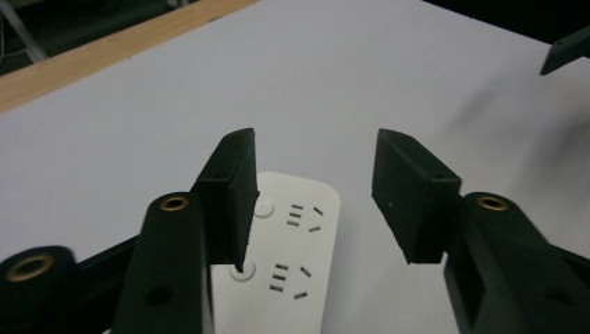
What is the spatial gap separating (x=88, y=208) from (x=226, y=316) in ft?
0.496

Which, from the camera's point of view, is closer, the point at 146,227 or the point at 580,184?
the point at 146,227

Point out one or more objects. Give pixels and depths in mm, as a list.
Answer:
- white power strip (291, 244): 191 mm

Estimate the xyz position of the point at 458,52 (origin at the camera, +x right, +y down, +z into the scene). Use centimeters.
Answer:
(21.1, -14.9, 38.7)

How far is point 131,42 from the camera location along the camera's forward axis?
39.7 cm

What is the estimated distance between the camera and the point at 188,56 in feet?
1.197

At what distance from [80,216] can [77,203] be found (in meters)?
0.013

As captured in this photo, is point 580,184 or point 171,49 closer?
point 580,184

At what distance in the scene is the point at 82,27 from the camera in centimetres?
143.3

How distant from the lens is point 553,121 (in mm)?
311

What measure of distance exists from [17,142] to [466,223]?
36.0 cm

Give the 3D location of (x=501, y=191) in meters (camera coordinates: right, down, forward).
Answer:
(0.177, 0.021, 0.257)

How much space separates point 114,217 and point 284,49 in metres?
0.270

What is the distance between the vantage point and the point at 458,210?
0.077 meters

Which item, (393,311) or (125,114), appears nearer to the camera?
(393,311)

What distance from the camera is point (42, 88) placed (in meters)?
0.335

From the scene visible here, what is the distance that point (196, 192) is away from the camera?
0.078 m

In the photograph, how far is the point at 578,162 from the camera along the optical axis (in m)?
0.278
